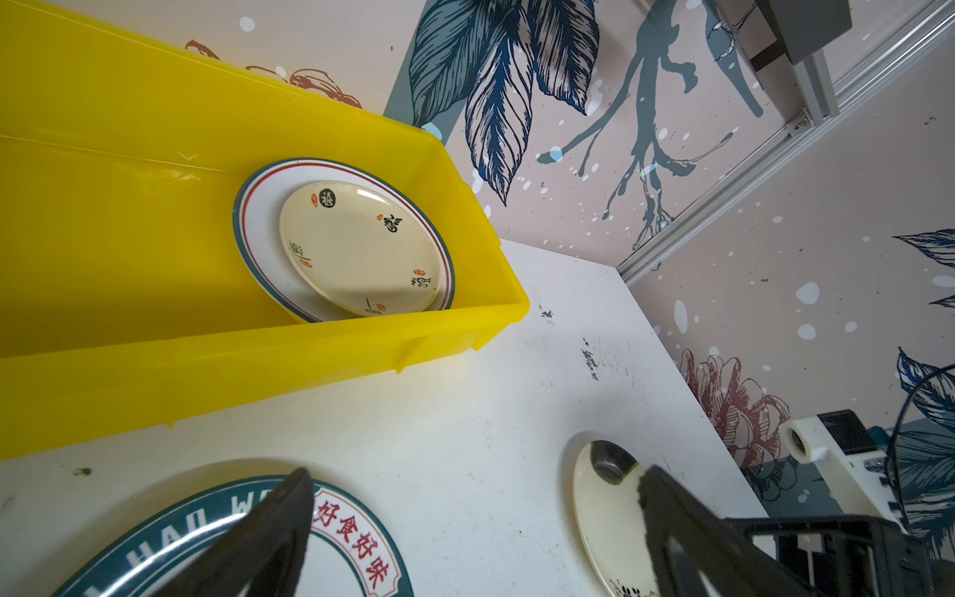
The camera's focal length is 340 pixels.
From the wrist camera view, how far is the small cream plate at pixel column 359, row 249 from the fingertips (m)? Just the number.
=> 0.276
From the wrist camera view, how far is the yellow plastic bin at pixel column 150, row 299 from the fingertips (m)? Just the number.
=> 0.266
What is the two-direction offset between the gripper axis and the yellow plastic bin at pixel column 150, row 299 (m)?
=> left 0.221; down 0.021
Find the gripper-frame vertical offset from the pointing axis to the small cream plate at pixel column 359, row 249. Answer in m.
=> down 0.026
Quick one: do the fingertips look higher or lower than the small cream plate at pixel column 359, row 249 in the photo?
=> lower
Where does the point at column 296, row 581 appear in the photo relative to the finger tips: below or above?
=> below
